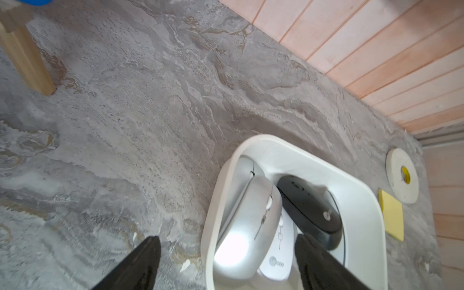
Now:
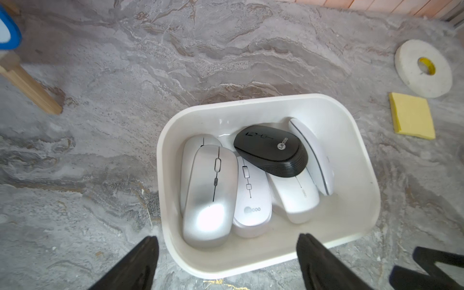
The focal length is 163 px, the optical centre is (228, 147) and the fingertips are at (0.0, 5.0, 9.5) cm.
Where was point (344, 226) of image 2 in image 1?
out of view
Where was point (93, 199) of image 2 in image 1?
[60, 234]
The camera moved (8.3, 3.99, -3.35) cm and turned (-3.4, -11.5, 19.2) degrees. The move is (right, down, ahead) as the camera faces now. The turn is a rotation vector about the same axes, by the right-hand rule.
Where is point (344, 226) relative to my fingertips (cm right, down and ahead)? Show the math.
Match in image 1: out of view, so can't triangulate
Depth: about 18.7 cm
Right of the camera: about 13.5 cm
Down from the camera: about 8.4 cm
From the fingertips = (right, down, depth) - fingertips = (13.5, 8.4, 18.7) - (0.0, 5.0, 9.5) = (13.5, 3.4, 9.2) cm
Between the fingers? no
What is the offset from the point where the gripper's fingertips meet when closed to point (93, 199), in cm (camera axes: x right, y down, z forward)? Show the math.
Match in image 1: (60, 234)
Lens distortion: small
Without the rotation = (60, 234) rotated by (3.4, 11.5, -19.2) degrees = (148, 248)
Shift in x = 148 - 93 = 55 px
Pixels from centre = 148 - 228 = -80 px
Depth = (focal length * move right - pixels from centre * move ahead) / shift = (163 * 8.3 - (-80) * (-3.35)) / 55 = (1352.9 - 268) / 55 = 1084.9 / 55 = 19.7 cm
Right of the camera: about -16.3 cm
Down from the camera: about 5.8 cm
From the fingertips = (right, down, depth) - fingertips = (-16.3, 5.8, 19.7) - (0.0, 5.0, 9.5) = (-16.3, 0.8, 10.2) cm
Between the fingers? no
